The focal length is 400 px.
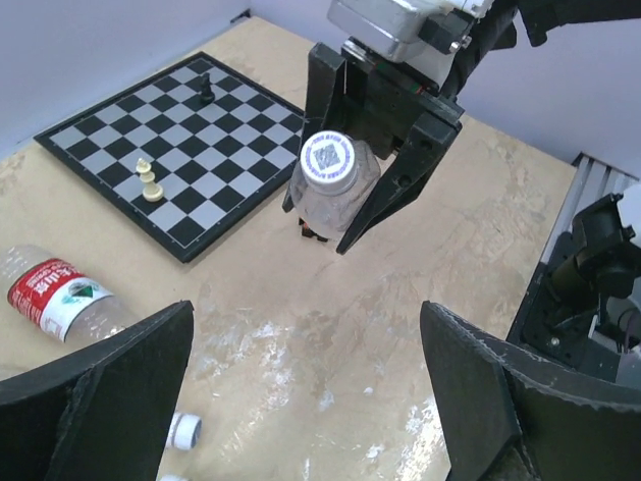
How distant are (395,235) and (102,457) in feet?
1.605

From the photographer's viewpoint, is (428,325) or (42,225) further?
(42,225)

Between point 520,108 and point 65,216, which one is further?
point 520,108

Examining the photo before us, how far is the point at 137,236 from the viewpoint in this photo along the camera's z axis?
1.683 ft

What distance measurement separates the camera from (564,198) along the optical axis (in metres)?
0.619

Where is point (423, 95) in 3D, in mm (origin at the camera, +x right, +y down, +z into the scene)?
(57, -81, 221)

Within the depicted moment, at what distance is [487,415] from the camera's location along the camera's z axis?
0.285 feet

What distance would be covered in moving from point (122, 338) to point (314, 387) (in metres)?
0.350

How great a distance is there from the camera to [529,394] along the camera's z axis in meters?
0.070

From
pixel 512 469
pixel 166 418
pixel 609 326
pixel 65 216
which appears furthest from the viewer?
pixel 65 216

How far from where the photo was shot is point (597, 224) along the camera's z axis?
406 mm

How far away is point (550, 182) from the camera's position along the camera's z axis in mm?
635

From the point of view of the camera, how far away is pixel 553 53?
1.956 ft

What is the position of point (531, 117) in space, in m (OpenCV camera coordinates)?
(0.365, -0.212, 0.677)

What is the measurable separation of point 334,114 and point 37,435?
23.2 cm

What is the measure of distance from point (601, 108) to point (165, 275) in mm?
687

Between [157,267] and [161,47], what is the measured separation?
1.549ft

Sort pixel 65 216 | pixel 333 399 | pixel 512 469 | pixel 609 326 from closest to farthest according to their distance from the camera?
pixel 512 469 → pixel 333 399 → pixel 609 326 → pixel 65 216

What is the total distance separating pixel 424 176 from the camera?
25.4 centimetres

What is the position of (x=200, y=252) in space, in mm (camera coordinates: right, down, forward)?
(-150, 15, 499)

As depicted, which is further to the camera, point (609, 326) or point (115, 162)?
point (115, 162)

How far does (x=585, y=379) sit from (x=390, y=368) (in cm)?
38.5

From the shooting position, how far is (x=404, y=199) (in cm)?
27.2
